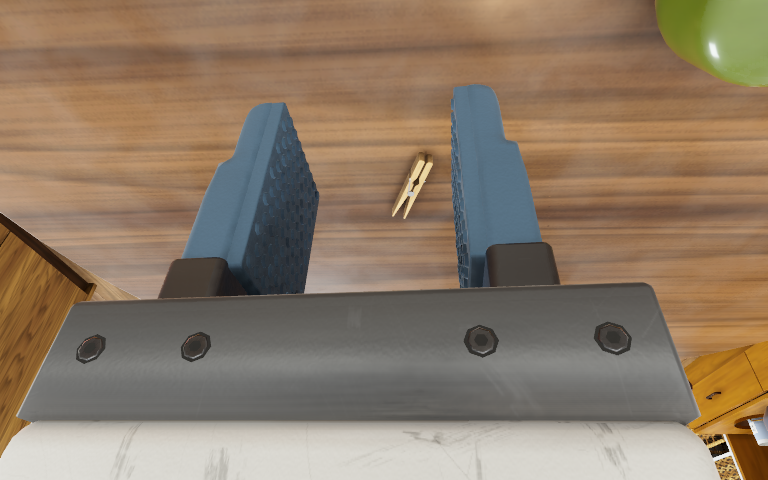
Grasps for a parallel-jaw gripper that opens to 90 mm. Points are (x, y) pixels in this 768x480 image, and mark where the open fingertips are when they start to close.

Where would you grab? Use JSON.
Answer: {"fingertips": [[391, 179], [430, 188]]}

